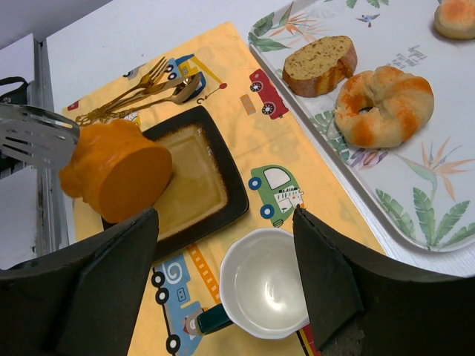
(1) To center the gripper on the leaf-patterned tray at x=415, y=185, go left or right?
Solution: right
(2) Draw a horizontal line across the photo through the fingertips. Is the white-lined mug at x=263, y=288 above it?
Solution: nope
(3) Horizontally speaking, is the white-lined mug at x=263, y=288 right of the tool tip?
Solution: yep
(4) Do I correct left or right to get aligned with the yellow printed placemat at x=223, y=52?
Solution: left
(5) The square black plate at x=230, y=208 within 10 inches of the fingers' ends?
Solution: yep
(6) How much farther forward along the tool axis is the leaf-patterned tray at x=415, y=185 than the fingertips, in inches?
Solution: 5.0 inches
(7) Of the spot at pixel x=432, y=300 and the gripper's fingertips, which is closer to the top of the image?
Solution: the gripper's fingertips
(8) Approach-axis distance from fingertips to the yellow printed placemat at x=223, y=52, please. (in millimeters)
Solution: 420 millimeters
